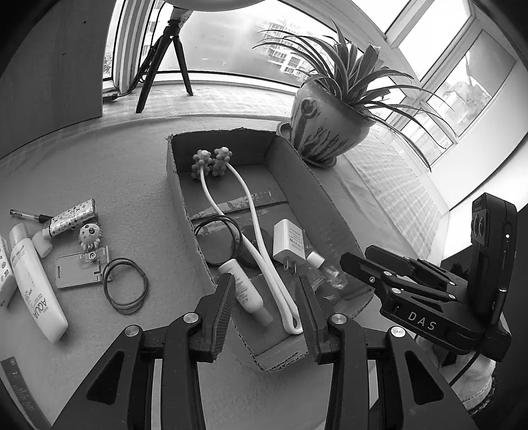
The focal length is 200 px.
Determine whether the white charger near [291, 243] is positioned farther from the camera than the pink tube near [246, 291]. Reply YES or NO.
YES
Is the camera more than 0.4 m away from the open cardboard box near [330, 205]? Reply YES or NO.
NO
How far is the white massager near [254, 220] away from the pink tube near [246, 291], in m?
0.082 m
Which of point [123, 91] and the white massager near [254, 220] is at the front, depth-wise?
the white massager near [254, 220]
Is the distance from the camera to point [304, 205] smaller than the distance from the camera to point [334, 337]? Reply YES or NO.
NO
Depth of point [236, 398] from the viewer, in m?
0.144 m
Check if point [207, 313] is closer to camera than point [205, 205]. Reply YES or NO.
YES
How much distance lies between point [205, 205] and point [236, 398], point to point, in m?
0.220 m
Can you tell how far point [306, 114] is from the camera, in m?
0.305 m
